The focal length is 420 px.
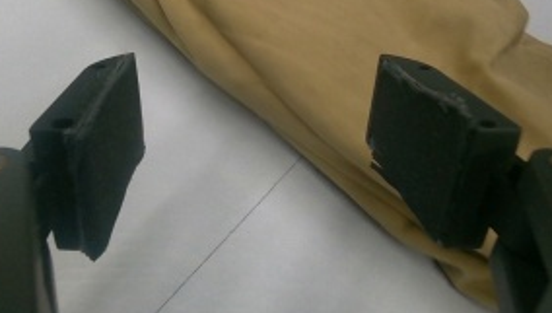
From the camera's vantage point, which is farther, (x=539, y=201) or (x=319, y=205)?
(x=319, y=205)

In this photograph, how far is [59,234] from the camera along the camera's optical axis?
78mm

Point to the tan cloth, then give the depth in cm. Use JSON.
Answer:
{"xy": [302, 0], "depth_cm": 19.4}

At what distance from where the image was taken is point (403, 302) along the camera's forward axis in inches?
6.29

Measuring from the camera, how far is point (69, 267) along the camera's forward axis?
0.423 feet

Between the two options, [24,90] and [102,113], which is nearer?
[102,113]

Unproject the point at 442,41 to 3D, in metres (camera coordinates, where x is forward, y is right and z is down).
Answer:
(0.210, 0.079, -0.056)

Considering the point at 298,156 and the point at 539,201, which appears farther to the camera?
the point at 298,156

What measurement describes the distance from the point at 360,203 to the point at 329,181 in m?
0.014

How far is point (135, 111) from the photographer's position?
106 millimetres

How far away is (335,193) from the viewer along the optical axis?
17.0 cm

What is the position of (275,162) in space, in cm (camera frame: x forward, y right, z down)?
(16.8, -0.1, 0.2)

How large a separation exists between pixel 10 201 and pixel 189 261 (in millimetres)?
86

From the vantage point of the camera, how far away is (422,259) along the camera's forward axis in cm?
16.9

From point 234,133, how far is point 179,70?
36 mm

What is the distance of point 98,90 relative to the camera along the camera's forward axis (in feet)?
0.277

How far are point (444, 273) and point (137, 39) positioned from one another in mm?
153

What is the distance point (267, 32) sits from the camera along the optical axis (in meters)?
0.176
